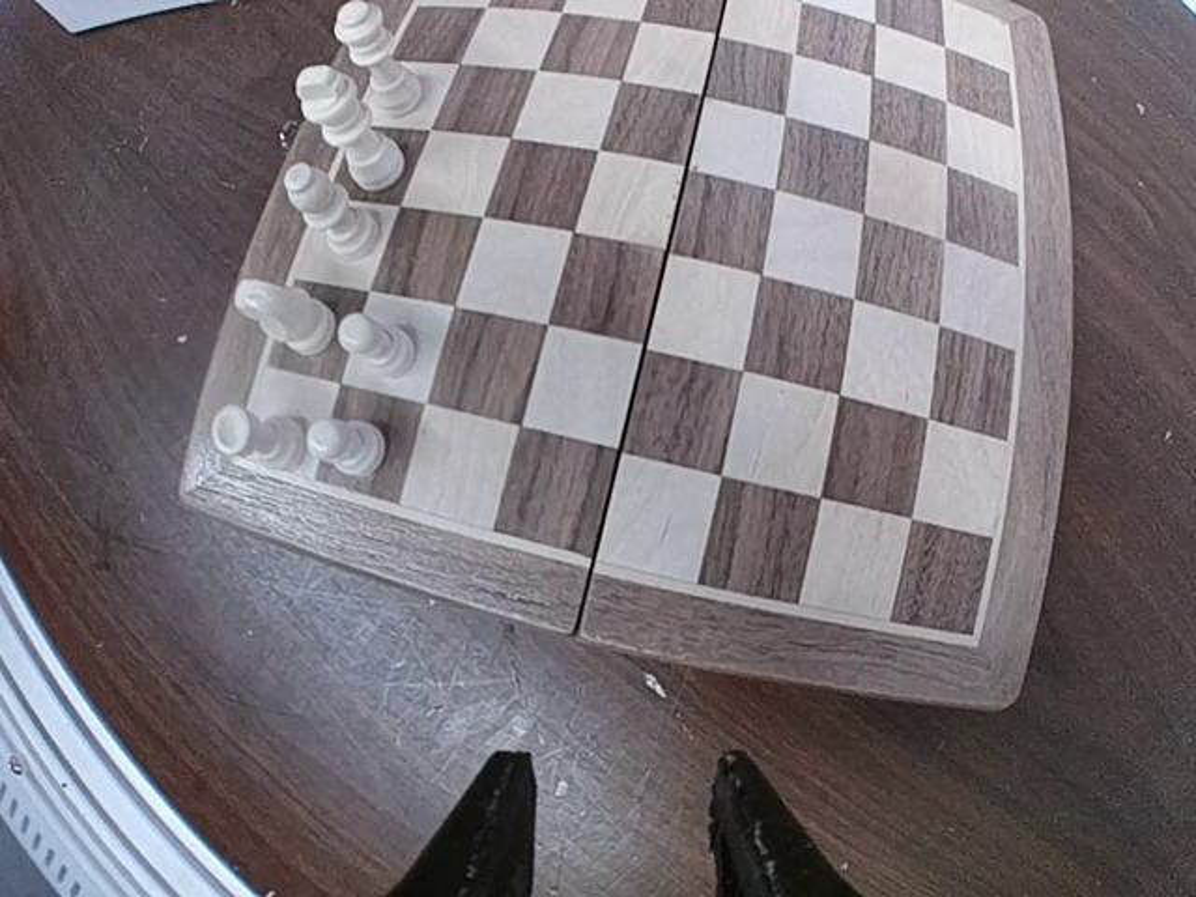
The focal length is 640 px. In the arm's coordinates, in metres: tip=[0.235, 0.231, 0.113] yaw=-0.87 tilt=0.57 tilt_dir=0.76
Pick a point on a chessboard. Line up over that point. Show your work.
Chessboard: at (720, 262)
Where the gripper would land: (629, 666)
Gap right in the picture ≈ 0.030 m
Gap up in the picture ≈ 0.121 m
Picture right, in the arm's axes = (cos(yaw), sin(yaw)) = (cos(-0.87), sin(-0.87)) = (0.645, -0.764)
Picture up, in the arm's axes = (-sin(yaw), cos(yaw)) = (0.764, 0.645)
Move = gap right × picture right + gap up × picture up = 0.030 × (0.645, -0.764) + 0.121 × (0.764, 0.645) = (0.112, 0.055) m
Target = tip + move = (0.235, 0.231) + (0.112, 0.055) = (0.347, 0.286) m
Length of the move = √(0.112² + 0.055²) = 0.125 m
Lined up to begin with (within 0.02 m)? 0.125 ≥ 0.02, so no
